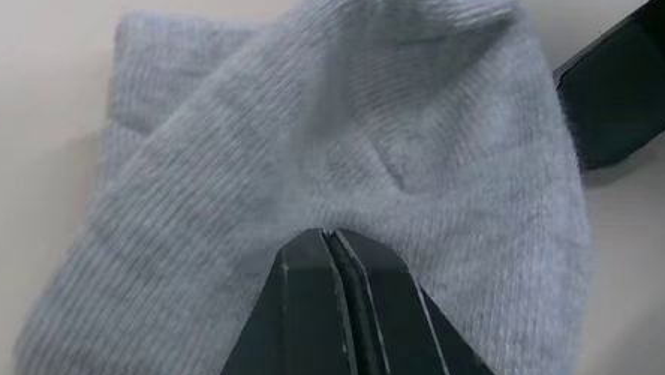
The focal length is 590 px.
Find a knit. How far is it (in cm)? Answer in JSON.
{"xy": [390, 114], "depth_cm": 11.5}
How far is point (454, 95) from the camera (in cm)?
11.4
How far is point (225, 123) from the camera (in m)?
0.094
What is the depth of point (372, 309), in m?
0.069
